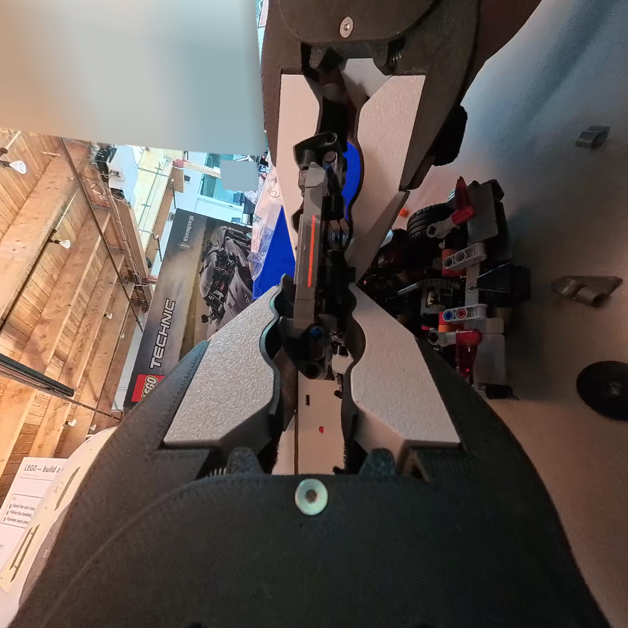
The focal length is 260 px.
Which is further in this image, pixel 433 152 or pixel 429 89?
pixel 433 152

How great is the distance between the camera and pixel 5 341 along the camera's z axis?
3.207 metres

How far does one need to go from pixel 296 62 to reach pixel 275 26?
1.8 cm

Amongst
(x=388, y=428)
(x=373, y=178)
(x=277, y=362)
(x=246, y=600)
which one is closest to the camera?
(x=246, y=600)

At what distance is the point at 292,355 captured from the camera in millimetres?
108

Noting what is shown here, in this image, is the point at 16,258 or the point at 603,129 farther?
the point at 16,258

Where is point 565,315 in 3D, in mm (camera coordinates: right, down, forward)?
(125, 1, 131)

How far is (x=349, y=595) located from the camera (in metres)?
0.039

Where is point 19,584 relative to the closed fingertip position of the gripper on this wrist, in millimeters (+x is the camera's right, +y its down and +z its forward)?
(-266, 260, 87)

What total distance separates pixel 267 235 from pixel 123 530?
0.371 meters

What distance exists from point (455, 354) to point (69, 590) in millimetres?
156

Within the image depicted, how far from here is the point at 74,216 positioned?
13.637 ft

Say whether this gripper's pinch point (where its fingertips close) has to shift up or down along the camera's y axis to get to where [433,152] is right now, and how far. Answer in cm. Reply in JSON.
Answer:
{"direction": "up", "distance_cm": 6.1}

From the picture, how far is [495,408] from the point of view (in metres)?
0.156

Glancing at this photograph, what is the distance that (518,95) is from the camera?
0.564 ft

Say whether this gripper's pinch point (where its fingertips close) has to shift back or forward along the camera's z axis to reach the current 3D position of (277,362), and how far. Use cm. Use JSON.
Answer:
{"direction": "forward", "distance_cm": 33.3}

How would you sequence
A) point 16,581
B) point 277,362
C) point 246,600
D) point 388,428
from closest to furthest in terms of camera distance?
point 246,600
point 388,428
point 16,581
point 277,362

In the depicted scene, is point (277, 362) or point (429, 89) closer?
point (429, 89)

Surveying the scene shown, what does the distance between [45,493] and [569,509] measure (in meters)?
0.474

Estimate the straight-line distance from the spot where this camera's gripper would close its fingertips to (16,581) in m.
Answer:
0.388

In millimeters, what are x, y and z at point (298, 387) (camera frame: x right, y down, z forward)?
(-28, 132, 474)

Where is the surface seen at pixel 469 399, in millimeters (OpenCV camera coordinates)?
(43, 23, 72)

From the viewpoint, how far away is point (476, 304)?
136 mm

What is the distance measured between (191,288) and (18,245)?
4.022 m

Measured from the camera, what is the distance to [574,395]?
12.3 centimetres

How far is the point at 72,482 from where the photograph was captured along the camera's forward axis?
11.56 inches

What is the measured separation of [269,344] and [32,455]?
629.3 centimetres
